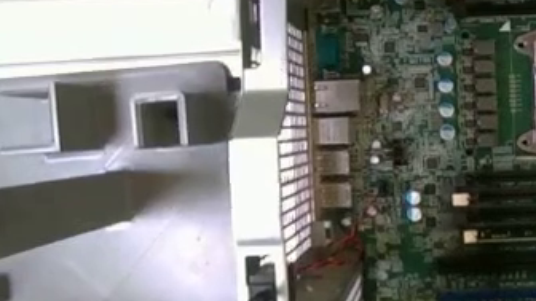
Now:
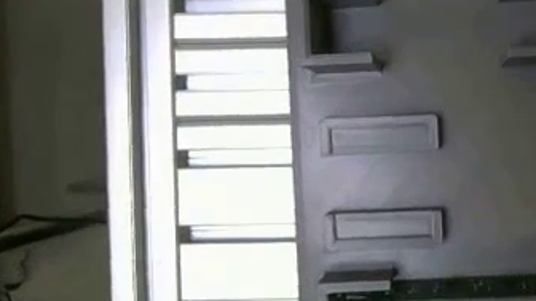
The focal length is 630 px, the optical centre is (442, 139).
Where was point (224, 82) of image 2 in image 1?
out of view
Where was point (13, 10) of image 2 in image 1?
out of view
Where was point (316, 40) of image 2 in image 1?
out of view
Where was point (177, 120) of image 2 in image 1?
out of view
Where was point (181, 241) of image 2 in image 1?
out of view
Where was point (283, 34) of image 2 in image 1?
out of view
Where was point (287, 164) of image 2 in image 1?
out of view
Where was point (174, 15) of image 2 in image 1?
out of view
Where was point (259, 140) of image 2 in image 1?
out of view
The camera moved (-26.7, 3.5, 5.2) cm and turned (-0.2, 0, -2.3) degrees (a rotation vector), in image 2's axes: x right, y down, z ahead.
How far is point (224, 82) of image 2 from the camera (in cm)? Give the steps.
Match in image 1: out of view, so can't triangulate
Depth by eye ≈ 32.8 cm
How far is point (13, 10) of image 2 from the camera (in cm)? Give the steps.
Match in image 1: out of view, so can't triangulate
Depth by eye ≈ 117.3 cm
